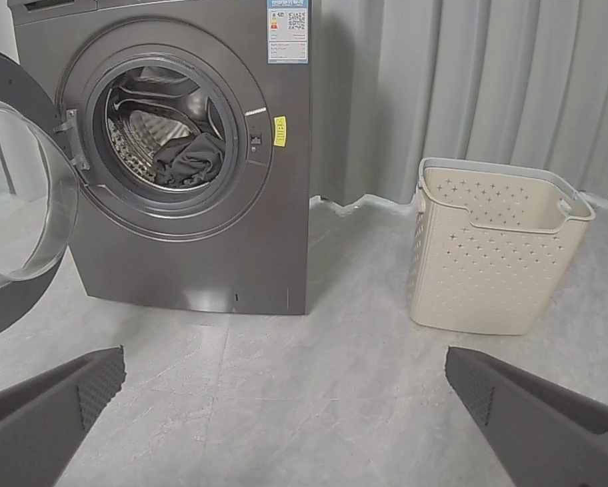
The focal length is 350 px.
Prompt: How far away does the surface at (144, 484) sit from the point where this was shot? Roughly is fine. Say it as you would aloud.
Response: five hundred thirty-five millimetres

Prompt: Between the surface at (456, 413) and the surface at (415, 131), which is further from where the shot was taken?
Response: the surface at (415, 131)

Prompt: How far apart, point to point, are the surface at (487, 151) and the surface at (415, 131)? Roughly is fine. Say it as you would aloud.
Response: three hundred twenty-four millimetres

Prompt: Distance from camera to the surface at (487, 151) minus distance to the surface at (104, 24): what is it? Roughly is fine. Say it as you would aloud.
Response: seven hundred sixty-seven millimetres

